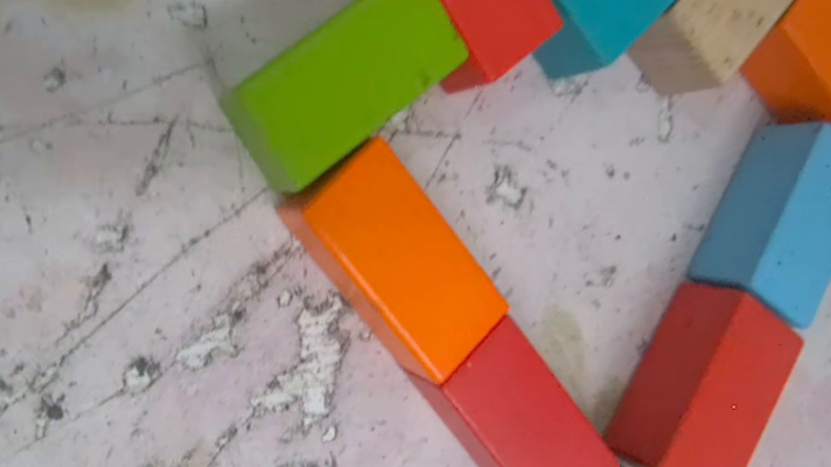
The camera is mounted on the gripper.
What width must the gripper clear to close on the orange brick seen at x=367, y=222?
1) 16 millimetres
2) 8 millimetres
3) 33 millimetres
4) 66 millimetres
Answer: 3
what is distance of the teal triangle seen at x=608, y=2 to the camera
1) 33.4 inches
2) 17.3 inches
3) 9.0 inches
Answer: 3
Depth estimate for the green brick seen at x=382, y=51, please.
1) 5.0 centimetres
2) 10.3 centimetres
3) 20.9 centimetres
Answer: 3
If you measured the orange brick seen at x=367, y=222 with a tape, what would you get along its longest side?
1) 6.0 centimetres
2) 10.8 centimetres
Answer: 1
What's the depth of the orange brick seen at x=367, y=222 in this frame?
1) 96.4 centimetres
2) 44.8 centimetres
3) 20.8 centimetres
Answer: 3
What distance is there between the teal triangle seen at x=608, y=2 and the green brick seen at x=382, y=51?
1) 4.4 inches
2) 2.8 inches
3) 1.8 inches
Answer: 2
